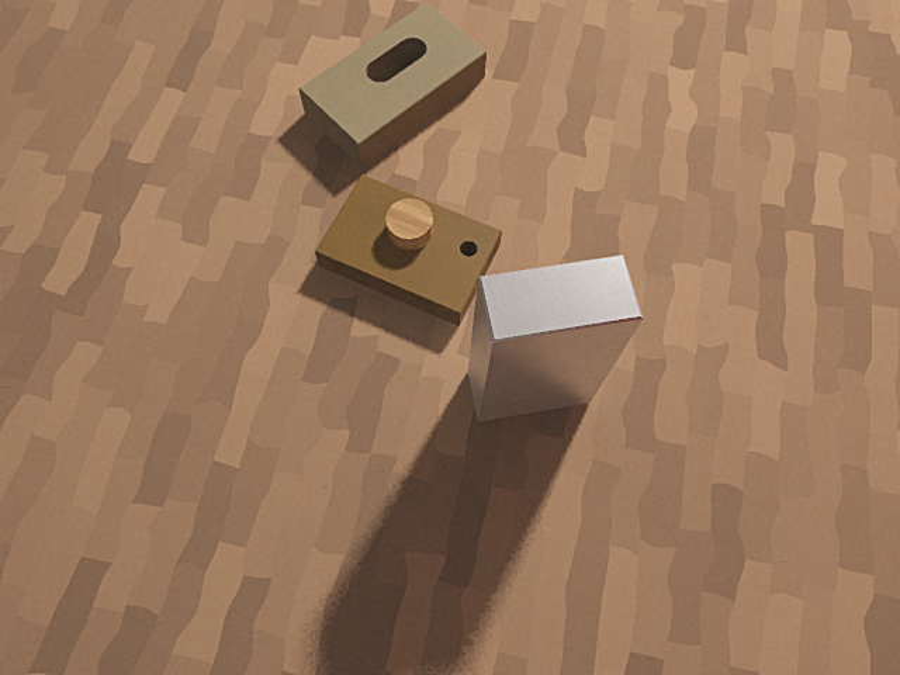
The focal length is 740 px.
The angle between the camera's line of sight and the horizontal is 67°.
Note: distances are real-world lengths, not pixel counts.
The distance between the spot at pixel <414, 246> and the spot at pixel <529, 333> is 112 mm.
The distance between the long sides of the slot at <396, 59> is 15 mm.
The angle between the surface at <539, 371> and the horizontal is 90°.
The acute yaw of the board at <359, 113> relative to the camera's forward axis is 45°.
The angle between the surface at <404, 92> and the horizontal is 0°.
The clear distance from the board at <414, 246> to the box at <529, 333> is 22 mm.
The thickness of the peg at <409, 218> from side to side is 21 mm.
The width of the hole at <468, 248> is 8 mm.
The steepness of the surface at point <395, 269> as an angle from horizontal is 0°.
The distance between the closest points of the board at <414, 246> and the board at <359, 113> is 13 mm.
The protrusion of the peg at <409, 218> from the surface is 10 mm.
